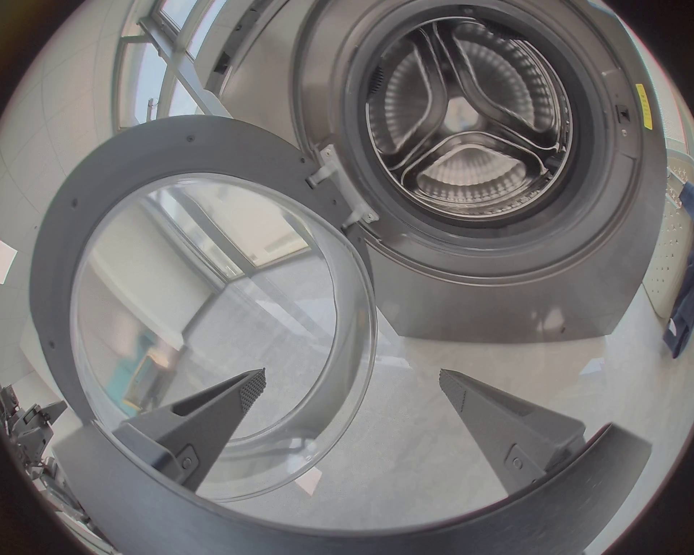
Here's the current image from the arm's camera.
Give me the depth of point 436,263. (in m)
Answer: Its depth is about 0.300 metres.
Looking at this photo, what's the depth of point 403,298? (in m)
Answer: I'd estimate 0.405 metres.
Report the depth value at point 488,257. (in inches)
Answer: Point 488,257 sits about 9.5 inches away.
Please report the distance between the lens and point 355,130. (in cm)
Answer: 19.7 centimetres, roughly.
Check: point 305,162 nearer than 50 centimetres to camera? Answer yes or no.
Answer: Yes
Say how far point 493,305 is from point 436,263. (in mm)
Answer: Close to 149 millimetres.
